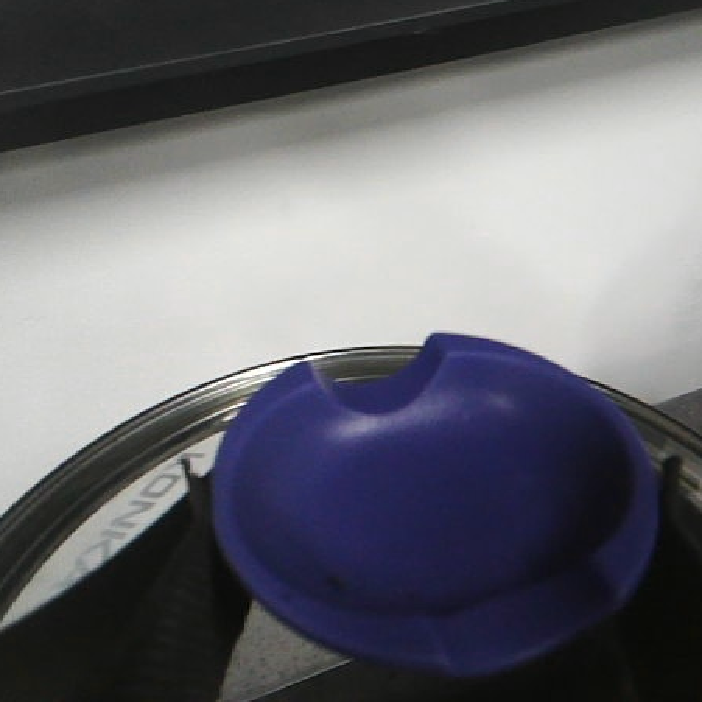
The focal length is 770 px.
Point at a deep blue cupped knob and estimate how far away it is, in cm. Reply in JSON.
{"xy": [444, 515], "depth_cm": 10.0}
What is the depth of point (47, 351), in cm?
38.0
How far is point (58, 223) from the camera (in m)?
0.349
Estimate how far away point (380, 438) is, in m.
0.104
